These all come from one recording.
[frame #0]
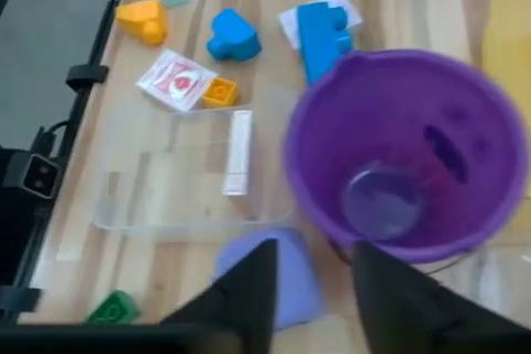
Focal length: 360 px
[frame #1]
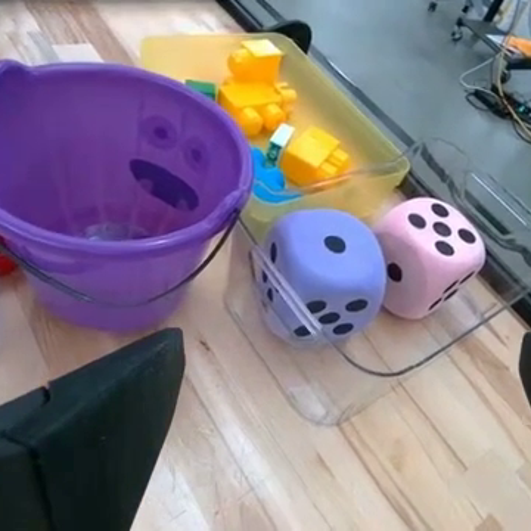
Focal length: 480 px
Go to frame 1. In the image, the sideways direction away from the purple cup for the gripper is right.
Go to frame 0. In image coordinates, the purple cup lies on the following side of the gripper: right.
